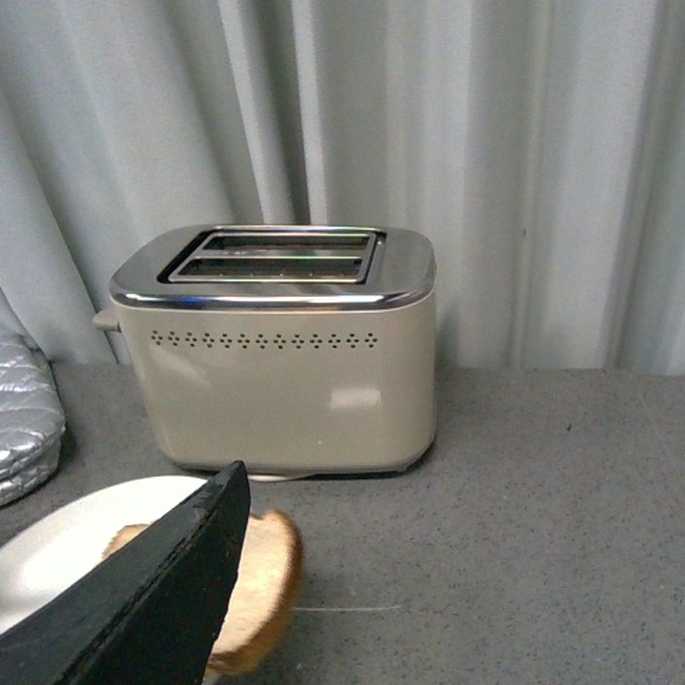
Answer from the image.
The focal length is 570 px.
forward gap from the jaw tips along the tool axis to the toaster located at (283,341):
0.29 metres
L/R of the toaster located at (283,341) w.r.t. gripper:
left
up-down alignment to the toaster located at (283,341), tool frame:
0.14 metres down
